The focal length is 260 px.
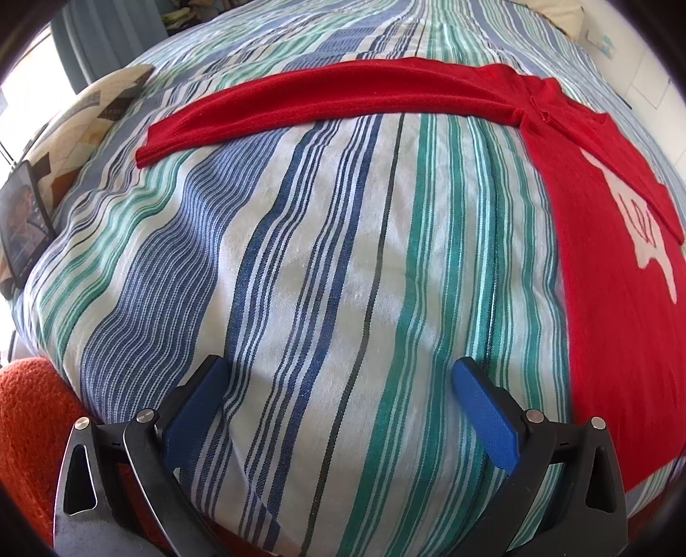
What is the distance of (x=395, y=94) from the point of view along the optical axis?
16.5cm

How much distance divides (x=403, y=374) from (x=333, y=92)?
19.6 cm

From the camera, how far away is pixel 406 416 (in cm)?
8.2

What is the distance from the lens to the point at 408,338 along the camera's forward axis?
96mm

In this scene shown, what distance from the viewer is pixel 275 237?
4.62 inches

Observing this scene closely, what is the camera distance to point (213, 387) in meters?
0.083

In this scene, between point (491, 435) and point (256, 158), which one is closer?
point (491, 435)

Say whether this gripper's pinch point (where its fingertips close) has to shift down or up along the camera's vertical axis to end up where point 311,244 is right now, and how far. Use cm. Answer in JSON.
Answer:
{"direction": "up", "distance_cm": 5.1}

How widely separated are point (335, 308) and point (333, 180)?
7.1 cm

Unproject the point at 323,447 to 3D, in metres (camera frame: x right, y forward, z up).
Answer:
(-0.005, 0.078, -0.057)

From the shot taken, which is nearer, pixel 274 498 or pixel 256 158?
pixel 274 498

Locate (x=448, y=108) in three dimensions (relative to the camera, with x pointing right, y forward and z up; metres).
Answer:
(0.082, 0.155, 0.130)

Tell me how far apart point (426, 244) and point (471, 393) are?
68 mm

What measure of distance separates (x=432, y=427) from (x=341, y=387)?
3.7 cm

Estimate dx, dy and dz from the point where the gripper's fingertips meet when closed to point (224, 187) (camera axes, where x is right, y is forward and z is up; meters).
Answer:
(-0.066, 0.005, 0.089)

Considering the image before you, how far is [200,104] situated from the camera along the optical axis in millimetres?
173

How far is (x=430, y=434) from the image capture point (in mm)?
80

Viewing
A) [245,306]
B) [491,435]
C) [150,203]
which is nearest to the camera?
[491,435]

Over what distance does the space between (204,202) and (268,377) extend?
0.102 meters

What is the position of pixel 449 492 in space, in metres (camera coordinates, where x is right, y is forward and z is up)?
(0.041, 0.069, -0.079)

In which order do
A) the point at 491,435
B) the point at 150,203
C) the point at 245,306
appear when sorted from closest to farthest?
1. the point at 491,435
2. the point at 245,306
3. the point at 150,203

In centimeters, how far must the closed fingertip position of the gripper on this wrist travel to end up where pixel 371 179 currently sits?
9.0

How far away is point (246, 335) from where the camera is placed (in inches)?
3.79

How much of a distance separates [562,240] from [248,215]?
17.3cm

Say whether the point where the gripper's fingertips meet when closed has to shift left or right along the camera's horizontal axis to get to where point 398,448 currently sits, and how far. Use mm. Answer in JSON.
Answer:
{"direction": "right", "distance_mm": 21}

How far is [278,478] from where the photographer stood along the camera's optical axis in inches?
2.88

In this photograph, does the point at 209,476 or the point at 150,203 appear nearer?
the point at 209,476
